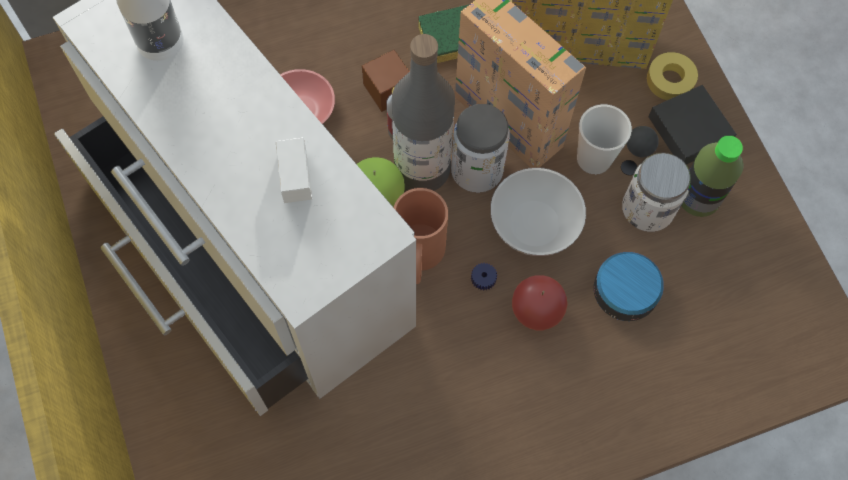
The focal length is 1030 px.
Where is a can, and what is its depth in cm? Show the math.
Location: (628, 286)
Opposite edges: (613, 317), (643, 256)
Apparent span = √((643 − 613)² + (317 − 256)²) = 68 px
Physical span ≈ 8.9 cm
Distance from the camera = focal length × physical span / apparent span = 1030 × 8.9 / 68 = 134.8 cm
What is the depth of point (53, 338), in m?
1.075
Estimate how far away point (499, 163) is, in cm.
132.6
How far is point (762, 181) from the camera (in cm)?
140.1
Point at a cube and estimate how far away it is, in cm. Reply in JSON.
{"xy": [383, 77], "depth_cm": 139.8}
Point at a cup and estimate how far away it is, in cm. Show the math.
Location: (602, 134)
Opposite edges: (602, 172), (607, 105)
Apparent span = √((607 − 602)² + (172 − 105)²) = 67 px
Physical span ≈ 9.1 cm
Distance from the camera = focal length × physical span / apparent span = 1030 × 9.1 / 67 = 139.9 cm
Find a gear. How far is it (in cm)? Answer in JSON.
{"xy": [485, 280], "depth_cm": 132.7}
